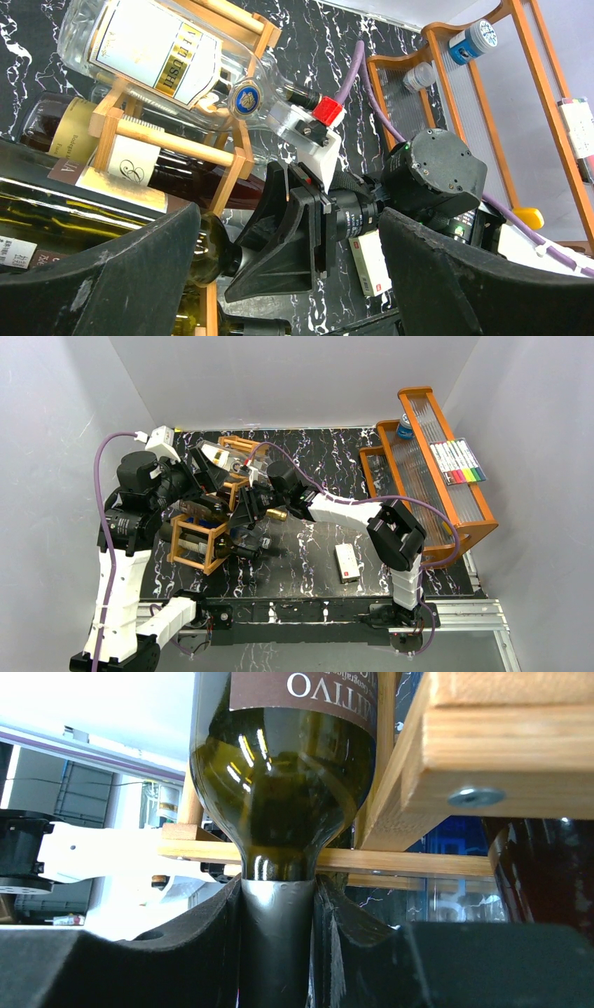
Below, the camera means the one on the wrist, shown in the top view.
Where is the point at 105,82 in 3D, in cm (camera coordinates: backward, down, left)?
(-24.1, -7.1, 14.9)

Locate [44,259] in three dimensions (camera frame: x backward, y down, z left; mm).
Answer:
(-187, 55, 155)

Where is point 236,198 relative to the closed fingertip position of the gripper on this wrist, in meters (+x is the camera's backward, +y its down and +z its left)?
(-0.198, 0.014, 0.061)

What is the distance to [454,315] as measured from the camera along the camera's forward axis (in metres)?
0.080

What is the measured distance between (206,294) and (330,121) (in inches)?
6.98

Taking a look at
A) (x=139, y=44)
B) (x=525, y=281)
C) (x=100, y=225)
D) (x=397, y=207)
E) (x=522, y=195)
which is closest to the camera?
(x=525, y=281)

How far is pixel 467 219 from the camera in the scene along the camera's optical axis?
0.291 metres

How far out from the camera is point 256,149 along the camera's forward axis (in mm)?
545

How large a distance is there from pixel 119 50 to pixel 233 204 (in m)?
0.192

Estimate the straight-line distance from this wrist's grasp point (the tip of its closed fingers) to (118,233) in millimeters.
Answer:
128

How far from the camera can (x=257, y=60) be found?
27.9 cm

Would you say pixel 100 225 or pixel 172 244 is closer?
pixel 172 244

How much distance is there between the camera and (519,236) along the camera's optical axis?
0.295 m

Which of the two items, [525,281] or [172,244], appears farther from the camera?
[172,244]

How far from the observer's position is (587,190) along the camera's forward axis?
49.7cm

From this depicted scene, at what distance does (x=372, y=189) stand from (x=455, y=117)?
1.358ft

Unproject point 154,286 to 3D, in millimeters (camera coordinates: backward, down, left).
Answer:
(-100, 38, 46)

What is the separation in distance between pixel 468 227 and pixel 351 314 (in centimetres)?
35.4

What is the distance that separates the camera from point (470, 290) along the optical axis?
0.240 ft

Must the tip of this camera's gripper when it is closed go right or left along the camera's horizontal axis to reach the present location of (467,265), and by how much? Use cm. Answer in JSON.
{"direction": "right", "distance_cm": 4.6}

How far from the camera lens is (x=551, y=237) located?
68.9 centimetres

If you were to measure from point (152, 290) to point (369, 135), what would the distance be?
25.41 inches

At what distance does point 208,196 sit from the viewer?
0.328 m

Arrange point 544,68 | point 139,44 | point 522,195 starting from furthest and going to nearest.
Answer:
point 522,195 → point 544,68 → point 139,44

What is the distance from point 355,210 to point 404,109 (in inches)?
23.03

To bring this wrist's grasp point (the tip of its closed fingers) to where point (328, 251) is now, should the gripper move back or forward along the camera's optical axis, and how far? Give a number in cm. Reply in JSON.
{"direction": "forward", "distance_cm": 11.4}

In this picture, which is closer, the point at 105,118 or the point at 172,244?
the point at 172,244
